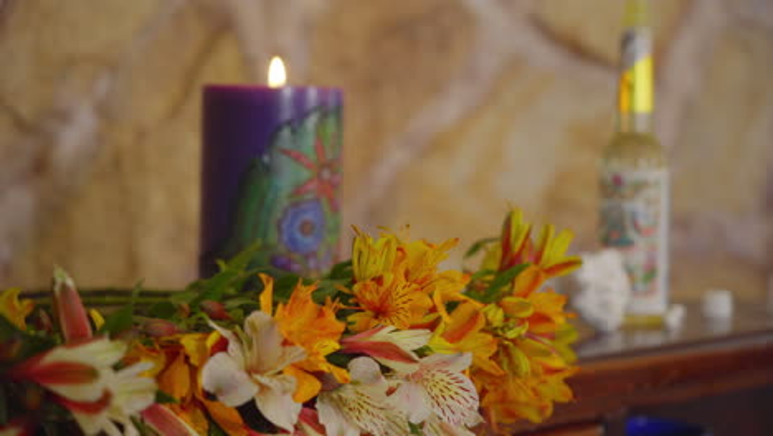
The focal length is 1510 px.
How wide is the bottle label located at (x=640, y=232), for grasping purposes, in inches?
1.8 inches
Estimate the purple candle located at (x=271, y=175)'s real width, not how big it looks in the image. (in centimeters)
7.2 centimeters
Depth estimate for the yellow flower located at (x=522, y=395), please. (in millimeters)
709 millimeters
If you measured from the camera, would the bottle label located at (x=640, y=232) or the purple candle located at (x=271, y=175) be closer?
the purple candle
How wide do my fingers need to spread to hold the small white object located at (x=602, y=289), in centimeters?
3.8 centimeters
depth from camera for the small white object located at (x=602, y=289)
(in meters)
0.973 meters
